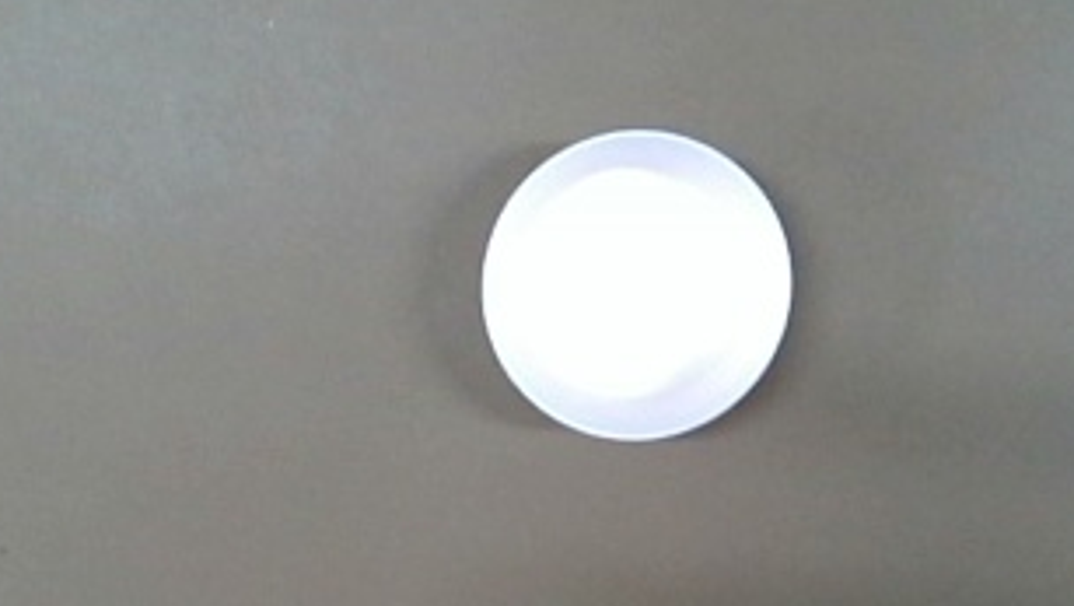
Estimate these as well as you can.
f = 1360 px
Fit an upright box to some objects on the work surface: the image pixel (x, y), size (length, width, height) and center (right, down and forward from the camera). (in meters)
1. white round disc: [638, 281], [0.119, 0.118, 0.027], [0.040, -0.006, 0.564] m

